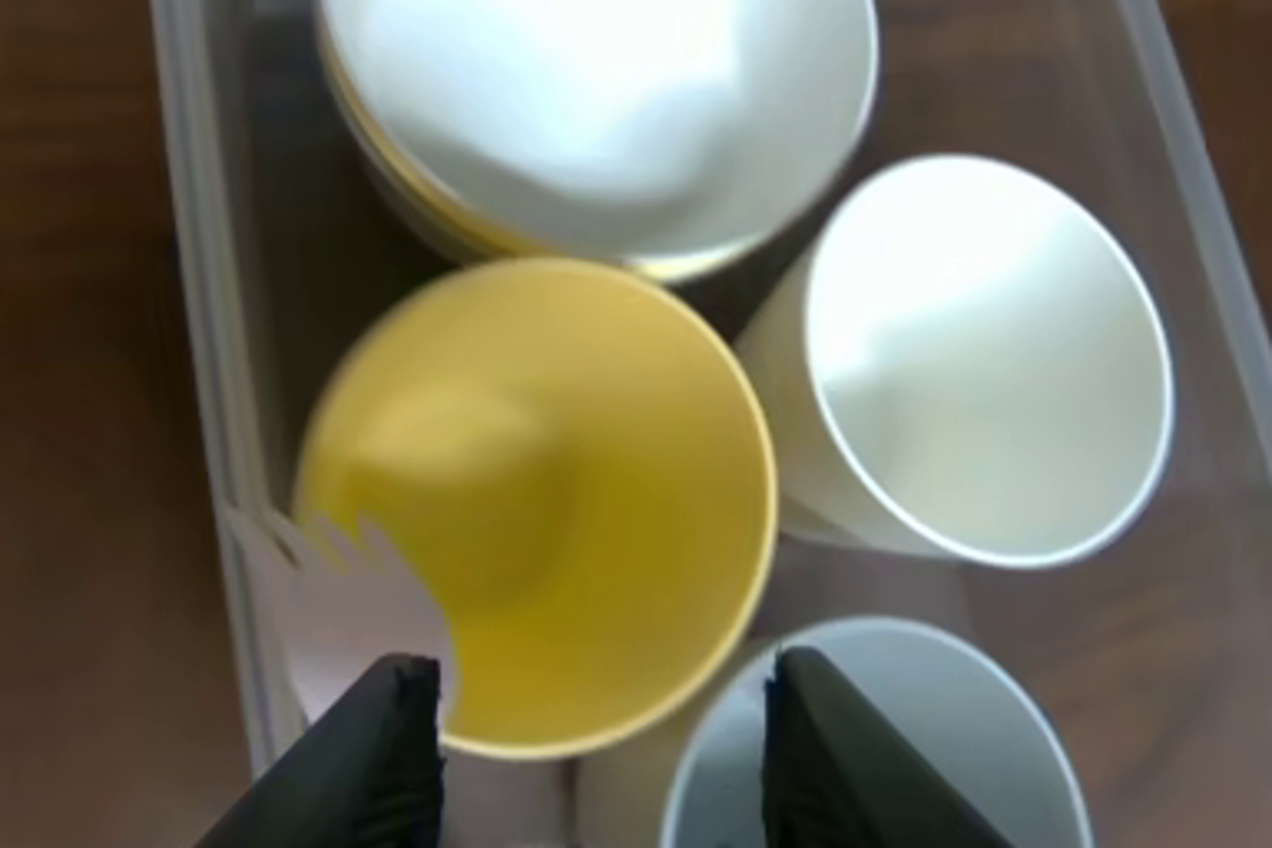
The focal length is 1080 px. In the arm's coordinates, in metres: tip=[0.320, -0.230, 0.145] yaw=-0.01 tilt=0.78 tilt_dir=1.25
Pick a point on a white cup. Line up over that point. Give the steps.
White cup: pixel (955, 362)
Going straight down, the gripper lands at: (366, 658)
Gap right in the image: about 0.126 m
Gap up in the image: about 0.067 m
Image right, in the arm's axes = (cos(yaw), sin(yaw)) = (cos(-0.01), sin(-0.01)) = (1.000, -0.010)
Image up, in the arm's axes = (-sin(yaw), cos(yaw)) = (0.010, 1.000)
Move = gap right * image right + gap up * image up = 0.126 * (1.000, -0.010) + 0.067 * (0.010, 1.000) = (0.127, 0.066) m
Goal = tip + move = (0.320, -0.230) + (0.127, 0.066) = (0.447, -0.164) m
Length of the move = sqrt(0.127^2 + 0.066^2) = 0.143 m
Lined up before moving (within 0.02 m)? 0.143 >= 0.02, so no
